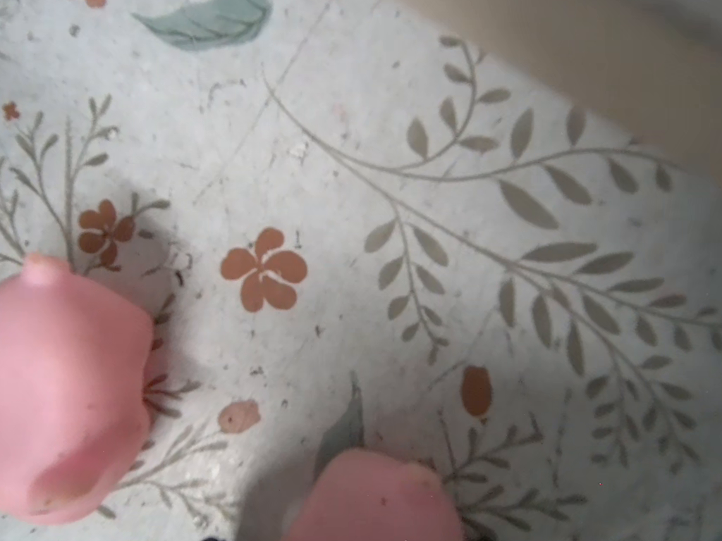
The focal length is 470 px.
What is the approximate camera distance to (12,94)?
102 millimetres

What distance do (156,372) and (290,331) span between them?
0.031 metres

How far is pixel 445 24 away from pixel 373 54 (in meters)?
0.014

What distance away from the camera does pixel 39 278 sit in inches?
3.06

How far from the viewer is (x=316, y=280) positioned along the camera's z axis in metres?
0.096

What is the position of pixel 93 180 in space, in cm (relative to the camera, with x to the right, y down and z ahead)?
(-5.7, -1.8, 10.1)

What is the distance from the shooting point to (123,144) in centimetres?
10.0

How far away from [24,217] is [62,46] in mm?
35

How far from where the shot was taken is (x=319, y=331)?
9.6 cm

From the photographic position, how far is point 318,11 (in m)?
0.096

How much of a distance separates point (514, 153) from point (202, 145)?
0.204ft

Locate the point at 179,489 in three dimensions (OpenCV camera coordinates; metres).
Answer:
(-0.040, 0.045, 0.100)

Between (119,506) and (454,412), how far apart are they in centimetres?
7.6

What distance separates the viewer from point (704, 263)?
0.090m

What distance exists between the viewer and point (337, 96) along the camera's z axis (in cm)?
9.5

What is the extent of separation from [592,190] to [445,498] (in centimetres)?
5.9

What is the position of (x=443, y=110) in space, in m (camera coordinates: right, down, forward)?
(0.015, -0.029, 0.094)

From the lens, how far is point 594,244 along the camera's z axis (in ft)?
0.299
